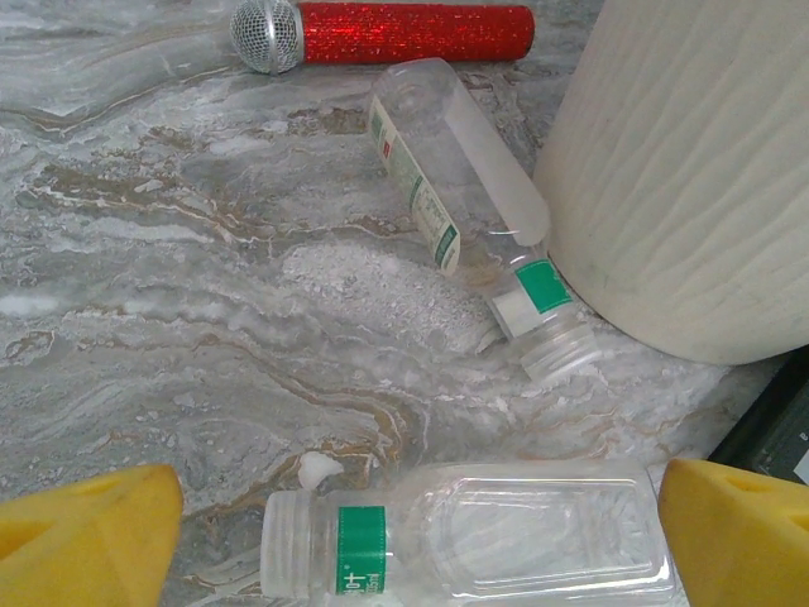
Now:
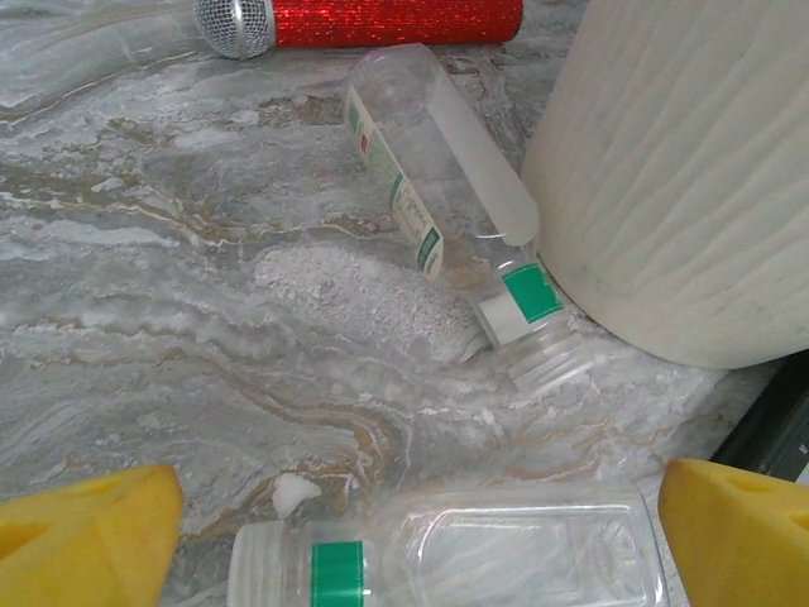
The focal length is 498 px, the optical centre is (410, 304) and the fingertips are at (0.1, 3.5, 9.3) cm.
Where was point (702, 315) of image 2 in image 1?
[704, 308]
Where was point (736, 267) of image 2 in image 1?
[734, 259]
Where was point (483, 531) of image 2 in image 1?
[497, 510]
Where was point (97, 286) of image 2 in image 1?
[139, 277]
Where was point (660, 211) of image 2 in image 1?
[662, 209]
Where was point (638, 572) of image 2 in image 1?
[644, 544]
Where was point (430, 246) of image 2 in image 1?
[447, 242]
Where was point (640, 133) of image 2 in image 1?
[642, 136]
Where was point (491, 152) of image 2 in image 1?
[504, 158]
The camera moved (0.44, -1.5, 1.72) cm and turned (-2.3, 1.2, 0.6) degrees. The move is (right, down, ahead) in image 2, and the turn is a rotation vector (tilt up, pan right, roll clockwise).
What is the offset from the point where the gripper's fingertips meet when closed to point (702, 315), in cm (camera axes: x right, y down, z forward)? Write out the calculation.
Same point in image 1: (704, 308)
Lens distortion: small
Without the rotation = (704, 308) rotated by (2.3, -1.2, -0.6) degrees = (690, 285)
Parallax in y = 285 - 315 = -30 px
Pixels from centre = 285 - 304 = -19 px
Depth = (focal length * move down - pixels from centre * move ahead) / parallax = (498 * (-1.5) - (-19) * 1.72) / (-30) = (-747 - (-32.68)) / (-30) = -714.32 / (-30) = 23.8 cm
Right of the camera = (x - centre x) * depth / focal length = (702 - 410) * 23.8 / 498 = 14.0 cm
Down from the camera = (y - centre y) * depth / focal length = (315 - 304) * 23.8 / 498 = 0.5 cm
From the fingertips = (right, down, depth) - fingertips = (14.0, 0.5, 23.8) - (0.1, 3.5, 9.3) = (13.9, -3.0, 14.5) cm
If I closed now, would that point be between the fingertips? no
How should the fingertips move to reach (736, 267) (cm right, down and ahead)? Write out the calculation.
Same point in image 1: (734, 259)
Lens distortion: small
Without the rotation = (734, 259) rotated by (2.3, -1.2, -0.6) degrees = (720, 236)
Parallax in y = 236 - 267 = -31 px
Pixels from centre = 236 - 304 = -68 px
Depth = (focal length * move down - pixels from centre * move ahead) / parallax = (498 * (-1.5) - (-68) * 1.72) / (-31) = (-747 - (-116.96)) / (-31) = -630.04 / (-31) = 20.3 cm
Right of the camera: about 13.5 cm
Down from the camera: about -1.5 cm
From the fingertips = (right, down, depth) - fingertips = (13.5, -1.5, 20.3) - (0.1, 3.5, 9.3) = (13.4, -5.0, 11.0) cm
If I closed now, would that point be between the fingertips? no
